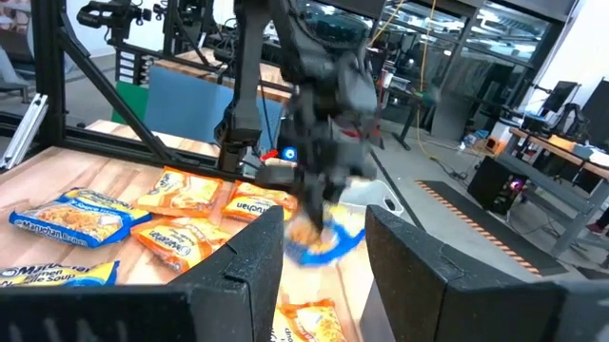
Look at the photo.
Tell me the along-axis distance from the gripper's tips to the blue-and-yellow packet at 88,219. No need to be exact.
28 cm more.
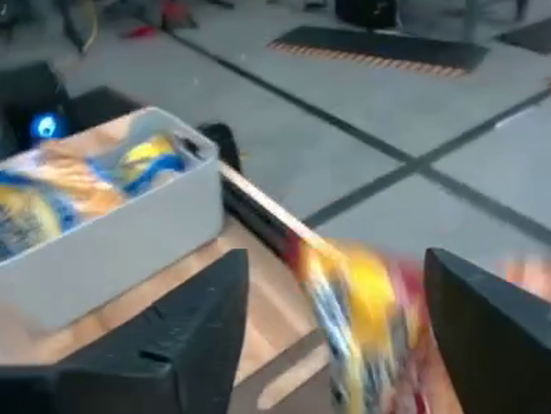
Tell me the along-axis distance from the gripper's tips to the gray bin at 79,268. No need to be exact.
18 cm more.
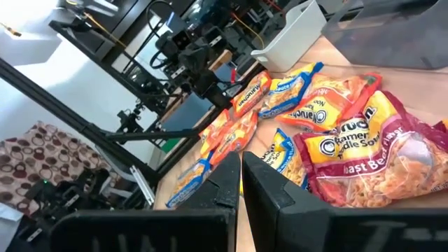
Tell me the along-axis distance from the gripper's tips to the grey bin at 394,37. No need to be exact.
21 cm more.
